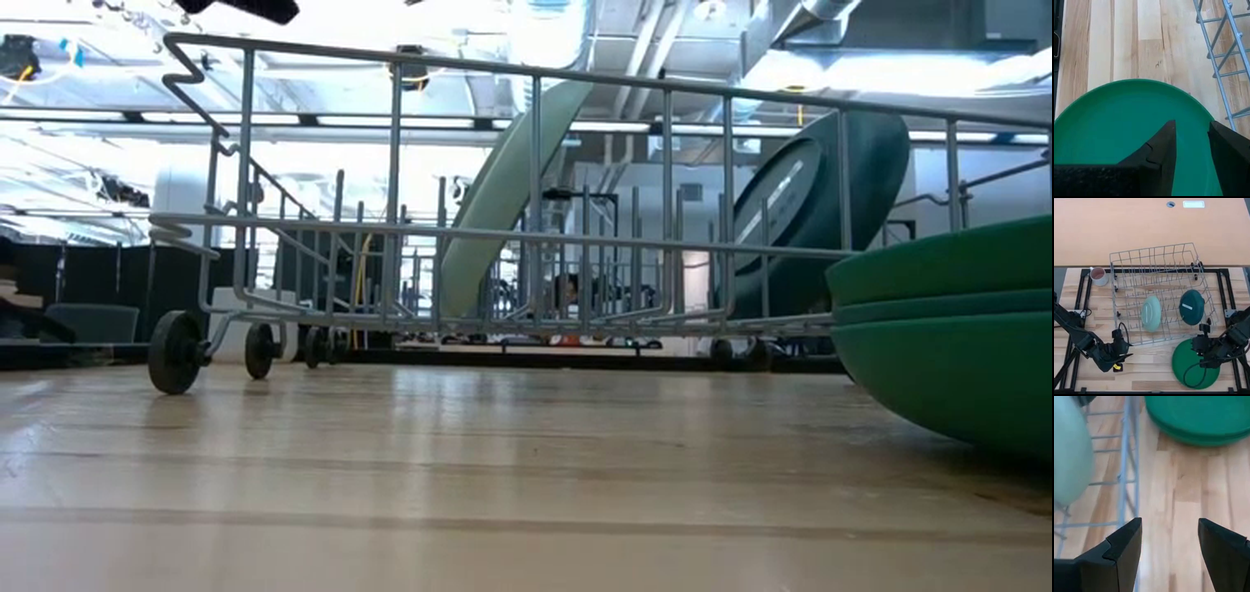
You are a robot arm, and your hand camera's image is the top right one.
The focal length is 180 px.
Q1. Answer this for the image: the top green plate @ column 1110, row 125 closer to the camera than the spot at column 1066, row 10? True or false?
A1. true

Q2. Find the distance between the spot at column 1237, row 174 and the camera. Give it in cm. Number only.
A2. 6.5

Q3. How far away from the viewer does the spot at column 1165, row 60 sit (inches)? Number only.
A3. 12.5

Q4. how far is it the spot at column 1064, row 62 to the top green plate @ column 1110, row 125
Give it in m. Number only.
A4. 0.149

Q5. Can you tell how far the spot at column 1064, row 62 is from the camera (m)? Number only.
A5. 0.334

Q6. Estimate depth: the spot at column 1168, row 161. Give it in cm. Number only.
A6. 7.5

